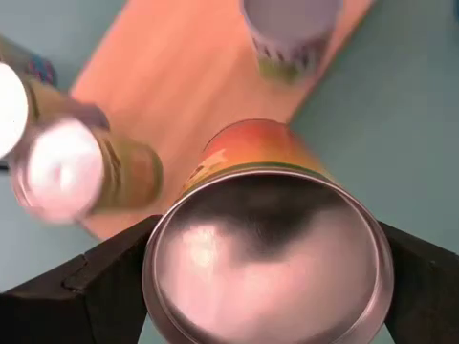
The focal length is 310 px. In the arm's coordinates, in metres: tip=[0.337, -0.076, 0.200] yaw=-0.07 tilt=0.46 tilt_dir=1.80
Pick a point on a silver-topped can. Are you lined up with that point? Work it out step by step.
Silver-topped can: at (2, 101)
Spot straight below the gripper: (259, 229)
Error right in the picture ≈ -0.178 m
Error up in the picture ≈ 0.080 m
Picture right, in the arm's axes = (cos(yaw), sin(yaw)) = (cos(-0.07), sin(-0.07)) = (0.998, -0.070)
Picture up, in the arm's axes = (-sin(yaw), cos(yaw)) = (0.070, 0.998)
Move = error right × picture right + error up × picture up = -0.178 × (0.998, -0.070) + 0.080 × (0.070, 0.998) = (-0.172, 0.092) m
New position = tip + move = (0.337, -0.076) + (-0.172, 0.092) = (0.165, 0.016) m
Length of the move = √((-0.172)² + 0.092²) = 0.195 m
Lined up (within 0.02 m)? 0.195 ≥ 0.02, so no
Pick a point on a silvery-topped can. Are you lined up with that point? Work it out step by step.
Silvery-topped can: at (291, 25)
Spot straight below the gripper: (259, 229)
Error right in the picture ≈ 0.017 m
Error up in the picture ≈ 0.119 m
Picture right, in the arm's axes = (cos(yaw), sin(yaw)) = (cos(-0.07), sin(-0.07)) = (0.998, -0.070)
Picture up, in the arm's axes = (-sin(yaw), cos(yaw)) = (0.070, 0.998)
Move = error right × picture right + error up × picture up = 0.017 × (0.998, -0.070) + 0.119 × (0.070, 0.998) = (0.025, 0.118) m
New position = tip + move = (0.337, -0.076) + (0.025, 0.118) = (0.362, 0.042) m
Length of the move = √(0.025² + 0.118²) = 0.121 m
Lined up (within 0.02 m)? 0.121 ≥ 0.02, so no
